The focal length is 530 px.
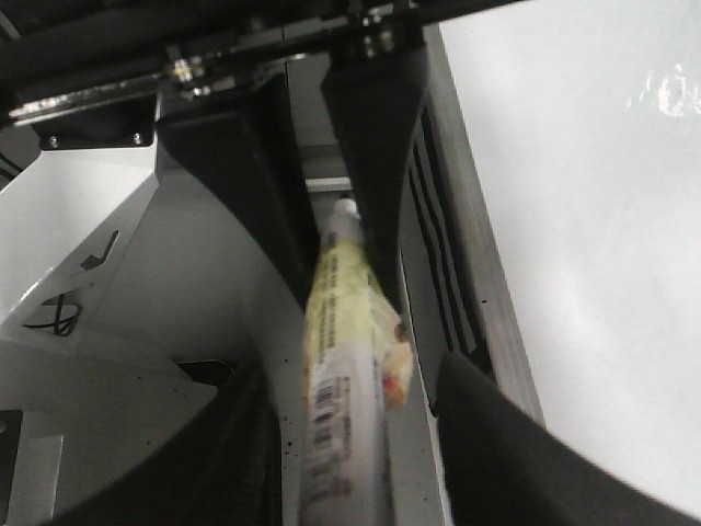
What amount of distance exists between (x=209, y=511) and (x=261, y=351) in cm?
113.6

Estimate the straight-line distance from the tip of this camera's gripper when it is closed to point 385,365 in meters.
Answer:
0.009

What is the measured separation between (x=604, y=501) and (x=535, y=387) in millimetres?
229

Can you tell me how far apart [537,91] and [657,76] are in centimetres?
6.8

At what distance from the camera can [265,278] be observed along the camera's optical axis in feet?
4.12

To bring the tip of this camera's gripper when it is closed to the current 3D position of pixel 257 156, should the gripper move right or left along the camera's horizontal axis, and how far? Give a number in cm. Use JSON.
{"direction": "left", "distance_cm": 2.2}

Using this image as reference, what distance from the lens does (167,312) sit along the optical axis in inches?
47.71

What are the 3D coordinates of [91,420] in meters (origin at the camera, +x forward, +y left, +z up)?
(0.566, 0.275, -0.176)

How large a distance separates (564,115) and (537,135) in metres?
0.02

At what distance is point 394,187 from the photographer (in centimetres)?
12.6

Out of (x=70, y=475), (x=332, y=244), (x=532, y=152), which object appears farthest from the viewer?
(x=70, y=475)

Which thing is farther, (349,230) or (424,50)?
(349,230)

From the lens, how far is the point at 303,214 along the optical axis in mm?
147

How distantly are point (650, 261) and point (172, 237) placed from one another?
1196 millimetres

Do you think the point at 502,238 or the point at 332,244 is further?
the point at 502,238

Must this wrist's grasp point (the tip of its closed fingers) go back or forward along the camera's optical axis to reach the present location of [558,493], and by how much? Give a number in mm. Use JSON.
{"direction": "back", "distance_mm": 51}

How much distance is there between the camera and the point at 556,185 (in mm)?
297

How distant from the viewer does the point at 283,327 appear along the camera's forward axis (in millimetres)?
1200

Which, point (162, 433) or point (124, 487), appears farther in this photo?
point (162, 433)

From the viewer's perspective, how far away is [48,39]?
0.12 m

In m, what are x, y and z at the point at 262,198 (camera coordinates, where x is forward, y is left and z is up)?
(0.126, 0.022, 0.012)

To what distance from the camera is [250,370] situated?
10.8cm

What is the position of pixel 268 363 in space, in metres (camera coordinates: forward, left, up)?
(1.162, 0.186, -0.241)

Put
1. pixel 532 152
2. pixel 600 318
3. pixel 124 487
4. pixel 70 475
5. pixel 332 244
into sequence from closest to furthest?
pixel 124 487 → pixel 332 244 → pixel 600 318 → pixel 532 152 → pixel 70 475

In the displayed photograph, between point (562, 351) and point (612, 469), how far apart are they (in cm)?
5.7

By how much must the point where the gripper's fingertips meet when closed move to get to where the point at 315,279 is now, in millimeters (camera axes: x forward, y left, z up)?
(23, 11, 24)

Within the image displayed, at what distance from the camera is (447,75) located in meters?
0.38
